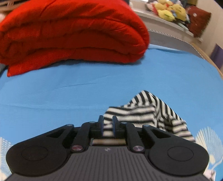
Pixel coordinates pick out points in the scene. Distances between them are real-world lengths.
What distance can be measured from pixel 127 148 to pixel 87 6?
254 millimetres

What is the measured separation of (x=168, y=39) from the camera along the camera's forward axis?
0.628 metres

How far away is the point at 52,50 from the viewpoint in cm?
26.2

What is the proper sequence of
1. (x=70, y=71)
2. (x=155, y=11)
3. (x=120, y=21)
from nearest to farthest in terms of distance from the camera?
(x=120, y=21) → (x=70, y=71) → (x=155, y=11)

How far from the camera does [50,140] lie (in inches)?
2.39

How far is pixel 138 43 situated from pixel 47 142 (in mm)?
313

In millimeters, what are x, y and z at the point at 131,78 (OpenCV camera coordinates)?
(71, -43, 318)

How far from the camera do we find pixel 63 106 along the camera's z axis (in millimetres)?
238

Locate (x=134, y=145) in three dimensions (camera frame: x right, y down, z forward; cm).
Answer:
(1.7, 3.6, 6.2)

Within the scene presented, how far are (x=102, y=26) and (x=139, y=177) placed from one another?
26.8 cm

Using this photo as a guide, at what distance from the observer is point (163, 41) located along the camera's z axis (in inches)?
22.34

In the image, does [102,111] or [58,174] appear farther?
[102,111]

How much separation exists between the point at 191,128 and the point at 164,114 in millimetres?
138

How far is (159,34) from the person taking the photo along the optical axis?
672 millimetres

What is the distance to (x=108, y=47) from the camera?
0.287 meters

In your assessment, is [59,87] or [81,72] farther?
[81,72]

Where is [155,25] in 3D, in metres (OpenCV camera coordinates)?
(0.378, -0.550, 0.655)

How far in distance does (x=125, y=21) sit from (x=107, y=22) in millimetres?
49

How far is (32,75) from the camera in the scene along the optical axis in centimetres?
28.6

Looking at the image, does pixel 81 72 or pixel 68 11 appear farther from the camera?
pixel 81 72

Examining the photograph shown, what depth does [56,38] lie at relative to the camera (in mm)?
224

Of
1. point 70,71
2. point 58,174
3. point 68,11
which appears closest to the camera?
point 58,174

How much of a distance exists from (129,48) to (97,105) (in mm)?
191
